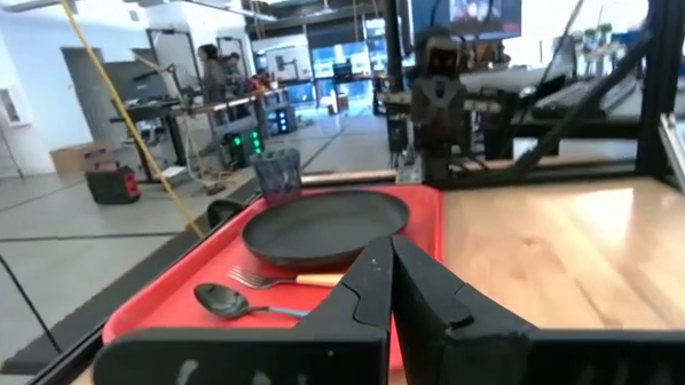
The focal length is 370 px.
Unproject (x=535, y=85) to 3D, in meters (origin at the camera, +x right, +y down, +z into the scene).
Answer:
(0.514, -0.285, 0.968)

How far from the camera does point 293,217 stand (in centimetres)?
62.1

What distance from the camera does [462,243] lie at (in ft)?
1.674

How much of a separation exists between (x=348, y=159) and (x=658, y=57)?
3098 millimetres

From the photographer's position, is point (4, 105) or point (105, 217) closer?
point (105, 217)

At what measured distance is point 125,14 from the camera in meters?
5.101

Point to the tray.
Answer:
(190, 284)

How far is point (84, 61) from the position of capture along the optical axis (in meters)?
5.474

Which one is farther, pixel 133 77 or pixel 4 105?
pixel 4 105

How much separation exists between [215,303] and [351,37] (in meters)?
5.502

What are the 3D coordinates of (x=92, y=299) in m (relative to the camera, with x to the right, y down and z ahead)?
(-1.534, 0.657, 2.298)

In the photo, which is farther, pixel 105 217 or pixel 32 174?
pixel 32 174

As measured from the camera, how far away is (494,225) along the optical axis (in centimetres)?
54.5

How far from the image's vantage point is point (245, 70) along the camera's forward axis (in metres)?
5.356

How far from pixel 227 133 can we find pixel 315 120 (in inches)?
61.65

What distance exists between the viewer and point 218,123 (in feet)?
15.170

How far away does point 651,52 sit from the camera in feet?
1.887

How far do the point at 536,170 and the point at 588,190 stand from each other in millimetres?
108
